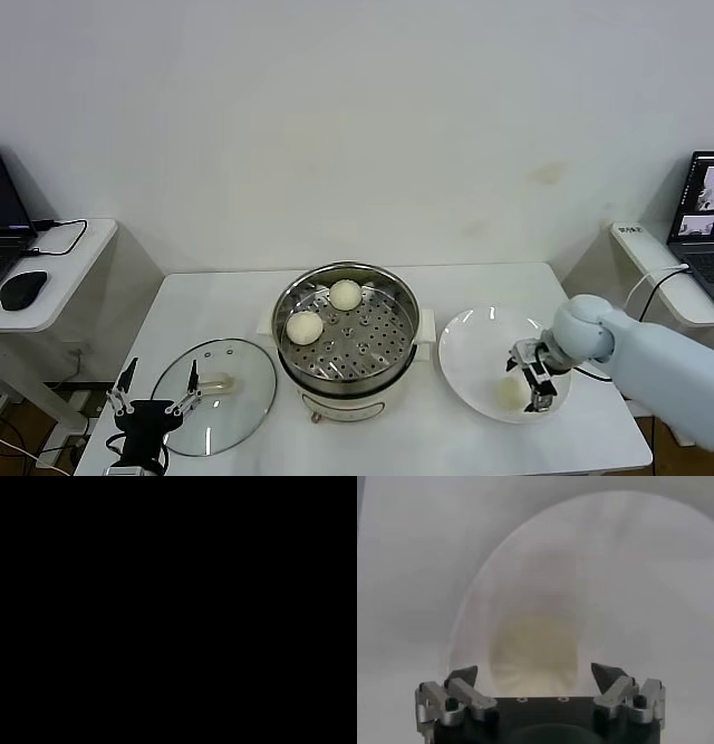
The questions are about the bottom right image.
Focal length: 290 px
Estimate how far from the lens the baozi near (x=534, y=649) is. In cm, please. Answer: approx. 25.9 centimetres
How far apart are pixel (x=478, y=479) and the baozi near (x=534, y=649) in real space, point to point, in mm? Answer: approx. 158 millimetres
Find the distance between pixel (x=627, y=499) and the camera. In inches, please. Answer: approx. 9.7 inches
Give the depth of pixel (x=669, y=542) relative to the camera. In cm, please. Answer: approx. 26.9 centimetres
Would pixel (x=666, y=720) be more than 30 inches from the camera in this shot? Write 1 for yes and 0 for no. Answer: 0
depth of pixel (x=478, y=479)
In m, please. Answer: approx. 0.247 metres
